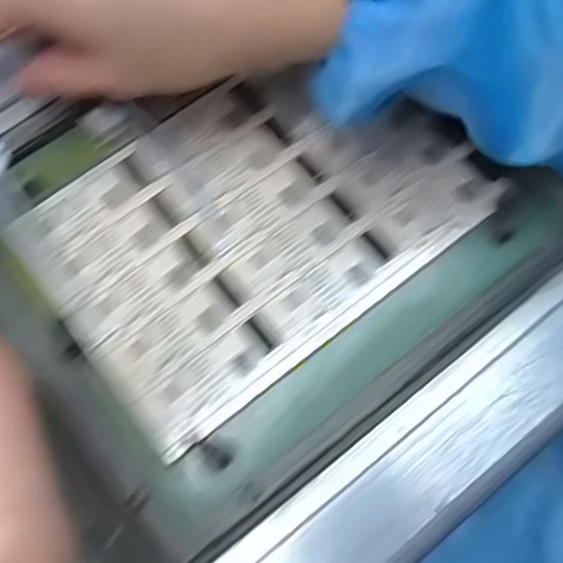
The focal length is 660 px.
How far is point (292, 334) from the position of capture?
0.287m

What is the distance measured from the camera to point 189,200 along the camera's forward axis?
0.301 meters

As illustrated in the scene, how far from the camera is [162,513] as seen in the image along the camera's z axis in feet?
0.866

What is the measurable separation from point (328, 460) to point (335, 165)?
132 mm

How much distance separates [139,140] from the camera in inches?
12.05

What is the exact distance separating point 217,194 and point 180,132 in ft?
0.113

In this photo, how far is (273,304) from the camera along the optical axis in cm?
29.2

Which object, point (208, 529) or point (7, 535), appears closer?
point (7, 535)

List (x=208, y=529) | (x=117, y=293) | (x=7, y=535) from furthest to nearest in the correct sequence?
(x=117, y=293)
(x=208, y=529)
(x=7, y=535)

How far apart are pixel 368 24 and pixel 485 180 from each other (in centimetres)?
11.9

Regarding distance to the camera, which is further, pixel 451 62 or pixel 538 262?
pixel 538 262

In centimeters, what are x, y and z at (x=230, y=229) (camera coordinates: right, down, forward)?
(-2.3, -2.4, 30.1)

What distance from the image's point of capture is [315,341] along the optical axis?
0.940ft

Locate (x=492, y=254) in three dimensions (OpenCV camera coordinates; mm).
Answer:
(95, -12, 300)

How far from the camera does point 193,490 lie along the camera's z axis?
26.8cm

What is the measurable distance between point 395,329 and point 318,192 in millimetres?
73

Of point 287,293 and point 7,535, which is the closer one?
point 7,535

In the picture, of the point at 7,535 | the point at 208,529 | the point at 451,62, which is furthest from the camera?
the point at 208,529

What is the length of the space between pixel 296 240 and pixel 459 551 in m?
0.267

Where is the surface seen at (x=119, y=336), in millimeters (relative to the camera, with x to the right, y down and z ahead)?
(-70, 24, 287)

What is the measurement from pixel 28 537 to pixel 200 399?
0.124 m

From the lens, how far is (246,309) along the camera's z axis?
0.290 meters

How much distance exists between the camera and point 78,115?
0.309 m
